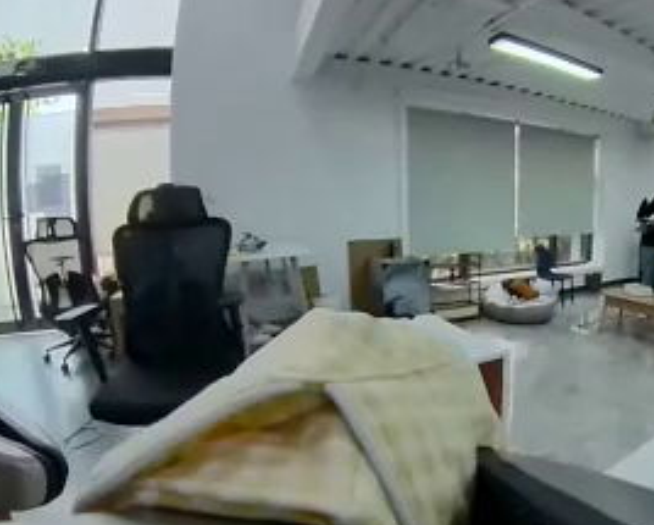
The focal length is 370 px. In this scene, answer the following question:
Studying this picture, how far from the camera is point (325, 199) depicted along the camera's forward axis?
3866mm

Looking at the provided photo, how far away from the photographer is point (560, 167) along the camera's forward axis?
4441 millimetres

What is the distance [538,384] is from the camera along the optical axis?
232.6 centimetres

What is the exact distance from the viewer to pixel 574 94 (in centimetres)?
374.8

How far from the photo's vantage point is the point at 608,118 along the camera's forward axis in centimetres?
445.1

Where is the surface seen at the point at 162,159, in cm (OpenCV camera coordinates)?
(-180.8, -107.8, 404.0)

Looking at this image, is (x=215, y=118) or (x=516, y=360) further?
(x=215, y=118)

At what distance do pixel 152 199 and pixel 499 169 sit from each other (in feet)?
13.121

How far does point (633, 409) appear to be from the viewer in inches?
67.35

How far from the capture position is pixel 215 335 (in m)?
1.612

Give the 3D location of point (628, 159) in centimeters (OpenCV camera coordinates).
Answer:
(482.8, -179.8, 459.9)

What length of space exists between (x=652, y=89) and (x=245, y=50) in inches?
179.18

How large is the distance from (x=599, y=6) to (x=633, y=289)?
2.711 meters

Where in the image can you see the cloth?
(306,433)

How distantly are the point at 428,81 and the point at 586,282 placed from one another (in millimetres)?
3714

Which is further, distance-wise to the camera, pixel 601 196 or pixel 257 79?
pixel 601 196

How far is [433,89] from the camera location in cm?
392.3
